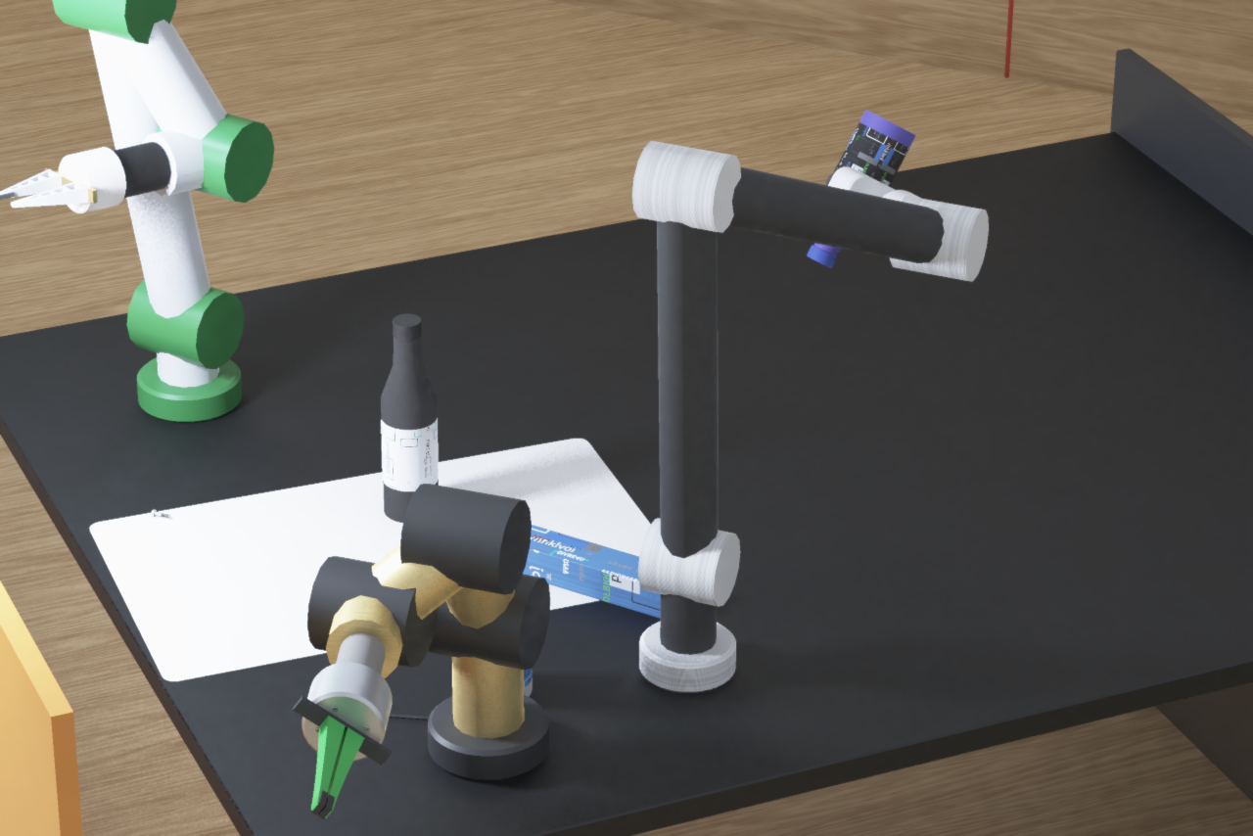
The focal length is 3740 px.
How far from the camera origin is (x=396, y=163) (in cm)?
668.2

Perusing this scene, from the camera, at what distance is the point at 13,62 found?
707.1cm

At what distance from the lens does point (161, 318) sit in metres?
4.188

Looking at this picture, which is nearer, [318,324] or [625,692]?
[625,692]

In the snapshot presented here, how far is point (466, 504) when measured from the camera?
3449mm

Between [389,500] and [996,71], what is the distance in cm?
324.0

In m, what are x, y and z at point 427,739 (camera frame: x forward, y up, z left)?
(3.666, -0.315, 0.195)

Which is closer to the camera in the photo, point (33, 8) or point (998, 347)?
point (998, 347)

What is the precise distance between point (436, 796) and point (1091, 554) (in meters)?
0.819

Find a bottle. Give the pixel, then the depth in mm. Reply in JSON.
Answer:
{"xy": [407, 421], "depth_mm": 3972}

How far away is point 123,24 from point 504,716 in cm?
86.5

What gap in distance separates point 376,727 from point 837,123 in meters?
3.666

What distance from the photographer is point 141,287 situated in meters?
4.213

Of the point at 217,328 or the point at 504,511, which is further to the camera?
the point at 217,328

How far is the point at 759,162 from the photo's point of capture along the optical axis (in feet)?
21.983

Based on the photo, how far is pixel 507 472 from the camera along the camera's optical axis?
4.132 metres

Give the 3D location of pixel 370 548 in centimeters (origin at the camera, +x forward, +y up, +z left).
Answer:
(398.6, -13.9, 27.3)

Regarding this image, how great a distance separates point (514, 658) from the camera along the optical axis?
354.0 cm
